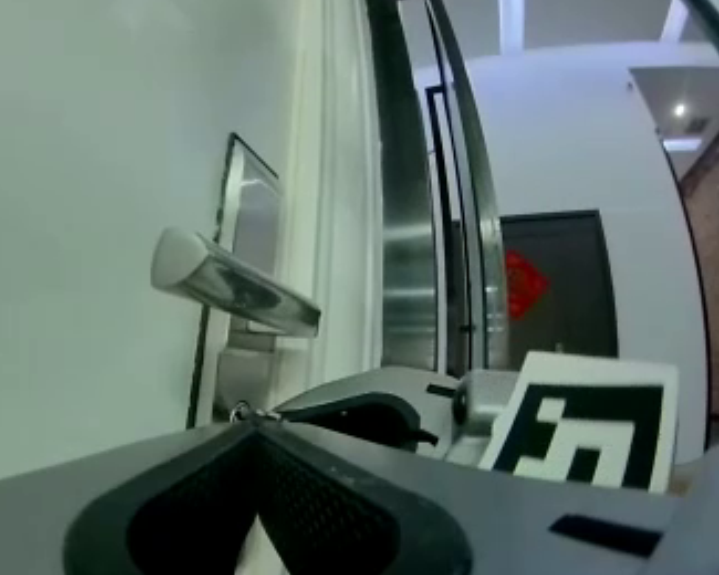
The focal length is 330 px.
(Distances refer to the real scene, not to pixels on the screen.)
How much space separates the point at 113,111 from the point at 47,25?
53 mm

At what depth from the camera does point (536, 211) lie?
3.250m

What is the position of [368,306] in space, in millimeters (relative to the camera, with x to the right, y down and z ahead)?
(9, 19, 351)

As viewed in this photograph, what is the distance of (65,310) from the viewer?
10.0cm

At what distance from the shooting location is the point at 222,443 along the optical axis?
0.087 meters

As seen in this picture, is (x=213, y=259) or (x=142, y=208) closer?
(x=213, y=259)

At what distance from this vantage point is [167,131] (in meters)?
0.153

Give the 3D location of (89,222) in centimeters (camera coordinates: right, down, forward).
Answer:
(-11.4, -2.8, 11.0)

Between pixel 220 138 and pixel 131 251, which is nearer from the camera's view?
pixel 131 251

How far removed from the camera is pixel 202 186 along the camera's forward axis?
0.604 ft

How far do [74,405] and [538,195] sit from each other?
12.415ft

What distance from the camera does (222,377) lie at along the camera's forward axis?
0.186 meters

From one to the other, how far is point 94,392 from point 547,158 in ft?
13.043

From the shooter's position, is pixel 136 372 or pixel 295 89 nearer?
pixel 136 372

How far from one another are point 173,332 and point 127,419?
53mm

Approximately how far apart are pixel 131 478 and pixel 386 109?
2.764 feet

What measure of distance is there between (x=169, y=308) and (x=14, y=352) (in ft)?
0.276

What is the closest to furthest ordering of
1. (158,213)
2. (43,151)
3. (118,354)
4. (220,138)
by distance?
1. (43,151)
2. (118,354)
3. (158,213)
4. (220,138)

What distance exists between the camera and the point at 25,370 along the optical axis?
82 mm

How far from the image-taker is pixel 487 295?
0.584 meters

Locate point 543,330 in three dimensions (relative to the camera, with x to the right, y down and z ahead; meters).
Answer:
(1.930, 0.451, 3.553)

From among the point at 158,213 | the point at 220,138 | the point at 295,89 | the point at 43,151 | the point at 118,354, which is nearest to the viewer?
the point at 43,151

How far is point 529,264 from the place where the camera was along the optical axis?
363.0 cm
